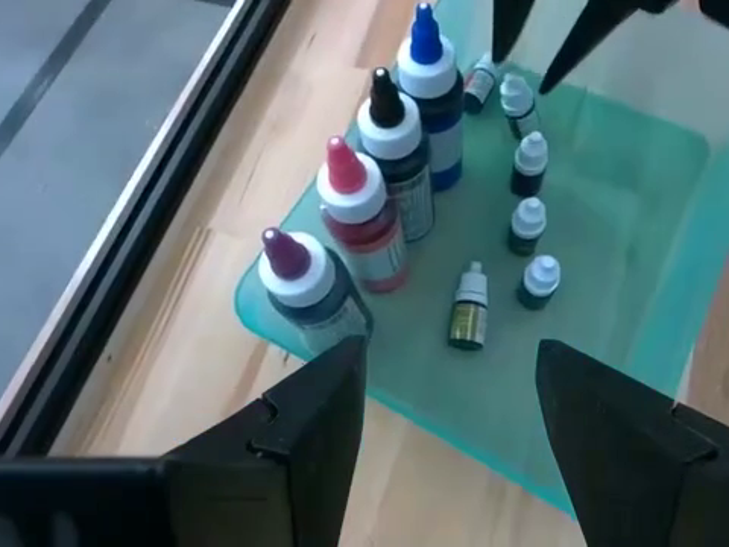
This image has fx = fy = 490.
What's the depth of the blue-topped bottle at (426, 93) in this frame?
about 23.1 cm
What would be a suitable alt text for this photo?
Large and small bottles of colored liquid stand on a translucent teal surface over a wooden table, with black gripper fingers in view.
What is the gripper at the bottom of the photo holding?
The gripper isn't holding anything; its black fingers are open.
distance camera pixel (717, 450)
about 5.7 cm
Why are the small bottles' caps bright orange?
They aren't orange; they're white.
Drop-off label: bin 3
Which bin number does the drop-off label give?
The drop-off label gives bin 3.
